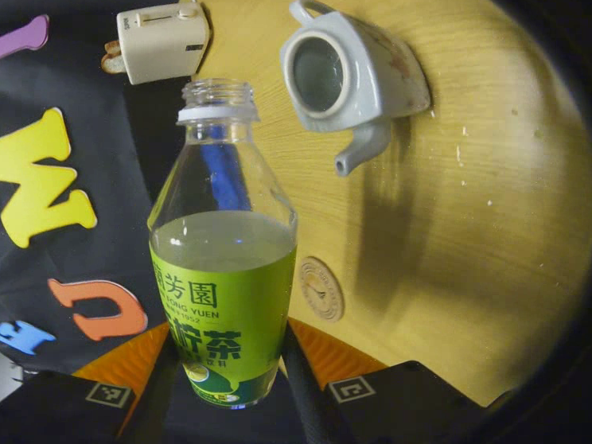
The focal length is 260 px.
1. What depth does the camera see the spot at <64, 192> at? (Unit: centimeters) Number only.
37.9
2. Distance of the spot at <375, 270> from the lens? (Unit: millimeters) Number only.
194
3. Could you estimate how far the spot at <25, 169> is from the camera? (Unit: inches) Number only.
12.1
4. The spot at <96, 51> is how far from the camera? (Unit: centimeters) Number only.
30.5
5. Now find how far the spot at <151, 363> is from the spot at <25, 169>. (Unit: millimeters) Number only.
608
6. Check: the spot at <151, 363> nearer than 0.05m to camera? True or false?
False.
